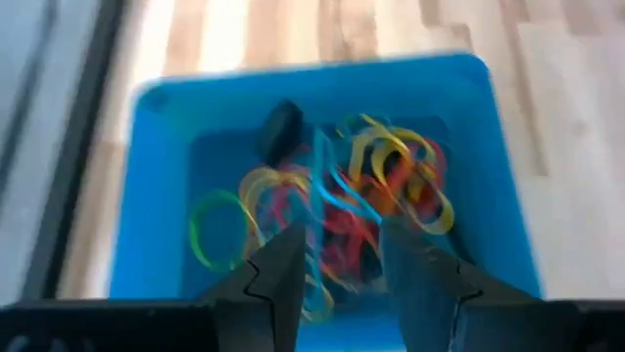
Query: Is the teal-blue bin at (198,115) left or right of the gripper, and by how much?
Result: Left by 11.3 centimeters.
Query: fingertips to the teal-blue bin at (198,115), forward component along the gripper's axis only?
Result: 18.1 centimeters.
